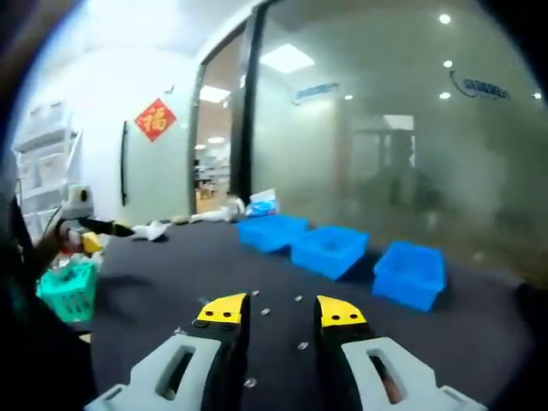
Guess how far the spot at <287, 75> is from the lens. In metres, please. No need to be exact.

0.67 metres

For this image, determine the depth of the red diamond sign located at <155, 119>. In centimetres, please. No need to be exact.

123 centimetres

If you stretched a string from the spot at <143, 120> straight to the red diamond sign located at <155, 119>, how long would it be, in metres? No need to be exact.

0.13 metres

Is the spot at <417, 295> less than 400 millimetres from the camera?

yes

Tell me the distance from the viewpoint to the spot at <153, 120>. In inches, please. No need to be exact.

48 inches

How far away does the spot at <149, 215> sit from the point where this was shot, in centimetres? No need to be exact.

139 centimetres

